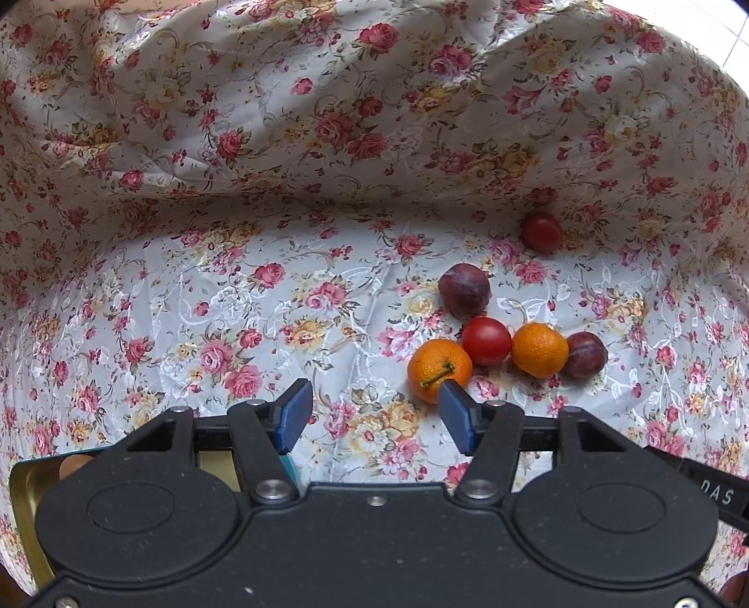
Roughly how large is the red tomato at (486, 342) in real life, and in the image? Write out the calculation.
Actual span ≈ 3.5 cm
Edges: (486, 316), (486, 365)
Apparent span = 365 − 316 = 49 px
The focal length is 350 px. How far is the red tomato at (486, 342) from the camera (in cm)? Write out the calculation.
Distance = focal length × actual span / apparent span = 350 × 3.5 / 49 = 25.0 cm
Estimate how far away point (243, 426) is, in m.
0.085
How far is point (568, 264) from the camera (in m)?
0.287
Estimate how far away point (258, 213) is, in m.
0.306
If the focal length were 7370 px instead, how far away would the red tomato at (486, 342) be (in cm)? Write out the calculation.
Distance = focal length × actual span / apparent span = 7370 × 3.5 / 49 = 526.4 cm
